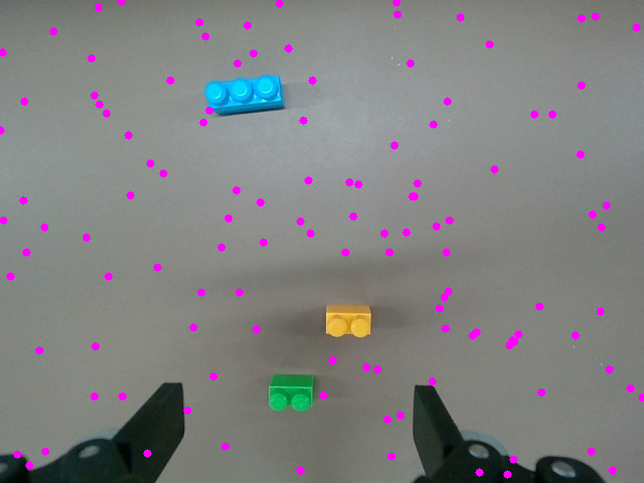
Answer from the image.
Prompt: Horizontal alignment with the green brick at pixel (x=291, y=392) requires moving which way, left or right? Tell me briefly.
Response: Left, no doubt.

